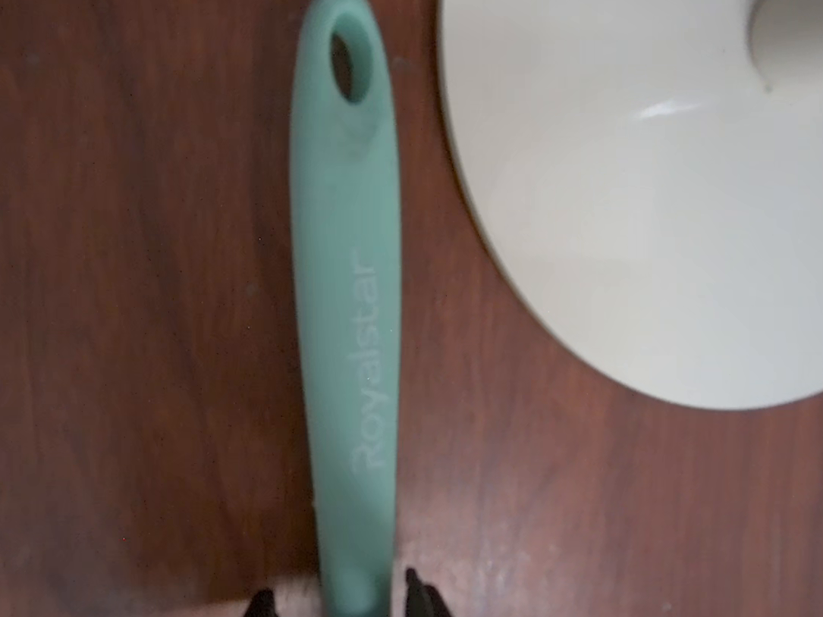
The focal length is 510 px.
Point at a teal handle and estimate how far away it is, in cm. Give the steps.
Pixel: (345, 287)
Endpoints: (301, 370), (399, 368)
Apparent size = sqrt((399 - 301)^2 + (370 - 368)^2) = 98 px
Actual size ≈ 1.7 cm
Distance = focal length * actual size / apparent size = 510 * 1.7 / 98 = 8.8 cm
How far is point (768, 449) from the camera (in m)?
0.121
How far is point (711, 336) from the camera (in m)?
0.110
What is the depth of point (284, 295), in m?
0.097
